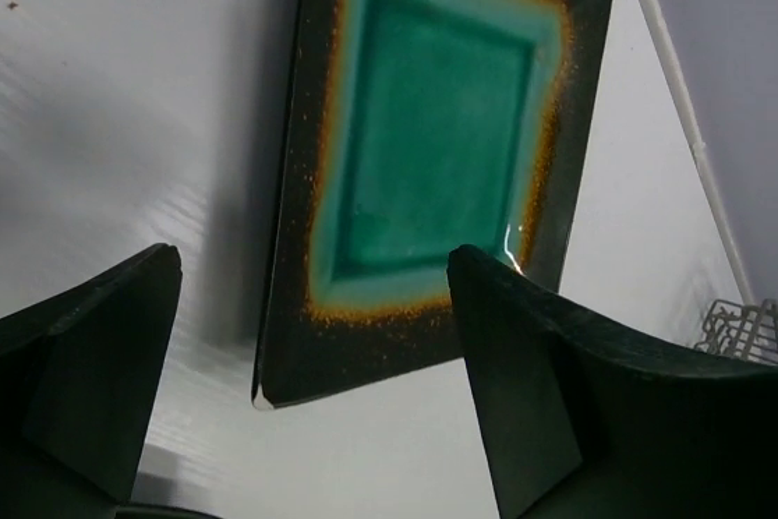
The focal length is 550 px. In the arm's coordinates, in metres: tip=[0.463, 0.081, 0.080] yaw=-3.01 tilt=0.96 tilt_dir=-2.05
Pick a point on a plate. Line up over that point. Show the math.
Plate: at (451, 32)
Going straight down, the gripper lands at: (211, 221)
Error right in the image ~ 0.116 m
Error up in the image ~ 0.073 m
Image right, in the arm's axes = (cos(yaw), sin(yaw)) = (cos(-3.01), sin(-3.01)) = (-0.991, -0.131)
Image up, in the arm's axes = (-sin(yaw), cos(yaw)) = (0.131, -0.991)
Move = error right * image right + error up * image up = 0.116 * (-0.991, -0.131) + 0.073 * (0.131, -0.991) = (-0.105, -0.088) m
New position = tip + move = (0.463, 0.081) + (-0.105, -0.088) = (0.358, -0.007) m
Distance to move = sqrt((-0.105)**2 + (-0.088)**2) = 0.137 m
Already lined up (within 0.02 m)? 0.137 >= 0.02, so no
